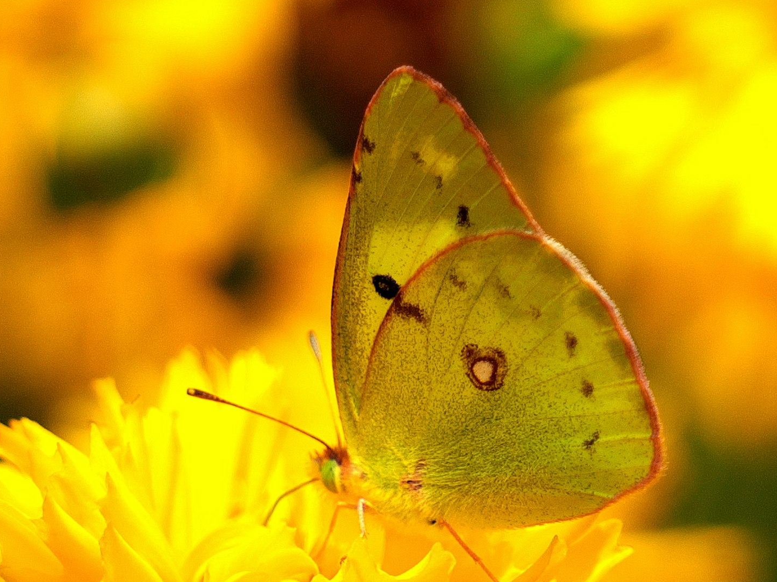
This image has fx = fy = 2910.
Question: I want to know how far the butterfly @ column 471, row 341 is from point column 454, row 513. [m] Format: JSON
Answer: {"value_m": 0.011}

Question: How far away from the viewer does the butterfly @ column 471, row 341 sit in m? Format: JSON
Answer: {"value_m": 0.181}

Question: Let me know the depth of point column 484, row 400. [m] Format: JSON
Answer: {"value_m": 0.184}

